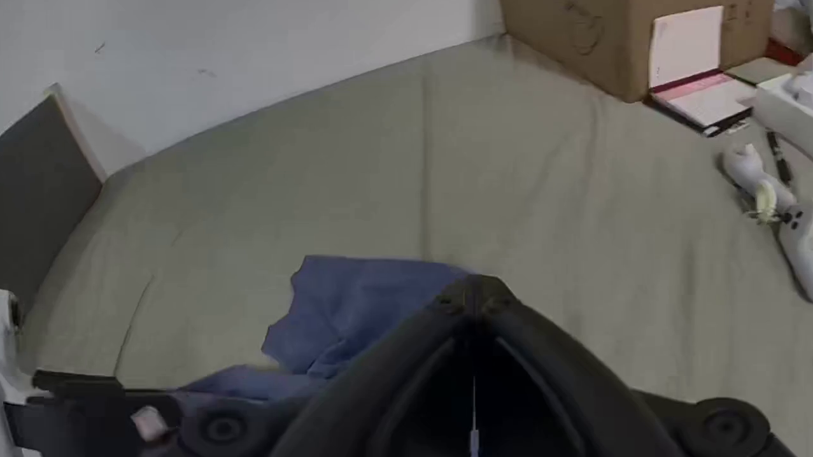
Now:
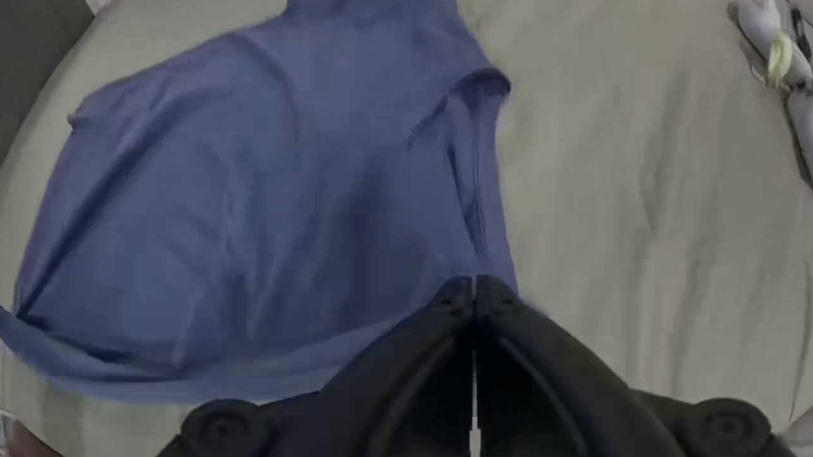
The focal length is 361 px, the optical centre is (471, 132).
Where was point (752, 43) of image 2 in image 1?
[740, 186]
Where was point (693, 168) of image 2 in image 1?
[712, 327]
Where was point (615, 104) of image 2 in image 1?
[642, 291]
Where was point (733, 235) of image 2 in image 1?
[751, 367]
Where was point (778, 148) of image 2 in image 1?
[776, 280]
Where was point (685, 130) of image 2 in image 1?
[700, 296]
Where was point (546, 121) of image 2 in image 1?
[592, 321]
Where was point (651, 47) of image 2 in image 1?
[659, 226]
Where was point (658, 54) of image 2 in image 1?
[666, 231]
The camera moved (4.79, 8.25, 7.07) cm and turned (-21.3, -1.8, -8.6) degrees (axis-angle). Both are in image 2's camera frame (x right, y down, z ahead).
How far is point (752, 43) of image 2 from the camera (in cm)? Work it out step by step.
Match in image 1: (740, 186)
Lens distortion: too large to triangulate
Estimated depth ≈ 32.5 cm
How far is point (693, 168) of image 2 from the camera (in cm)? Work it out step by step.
Match in image 1: (712, 327)
Lens distortion: too large to triangulate
Estimated depth ≈ 23.7 cm
